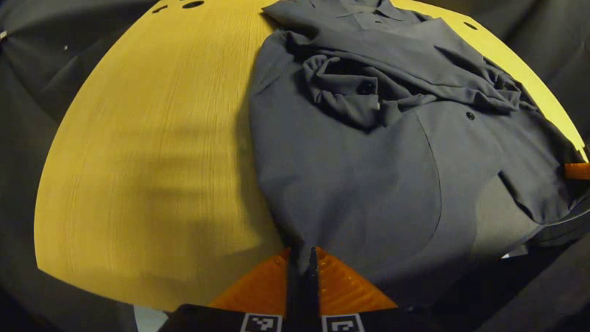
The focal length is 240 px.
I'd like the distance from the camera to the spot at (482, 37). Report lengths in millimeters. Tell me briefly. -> The depth of the spot at (482, 37) is 430mm.
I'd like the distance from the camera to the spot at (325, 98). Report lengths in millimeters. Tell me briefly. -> The depth of the spot at (325, 98) is 215mm.
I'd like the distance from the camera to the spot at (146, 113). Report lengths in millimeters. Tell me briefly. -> The depth of the spot at (146, 113) is 227mm.
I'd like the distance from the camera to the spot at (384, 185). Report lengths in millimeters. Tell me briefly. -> The depth of the spot at (384, 185) is 176mm.
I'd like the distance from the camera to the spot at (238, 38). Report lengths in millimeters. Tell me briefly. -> The depth of the spot at (238, 38) is 302mm.
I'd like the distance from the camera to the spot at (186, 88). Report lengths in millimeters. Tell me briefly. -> The depth of the spot at (186, 88) is 247mm.
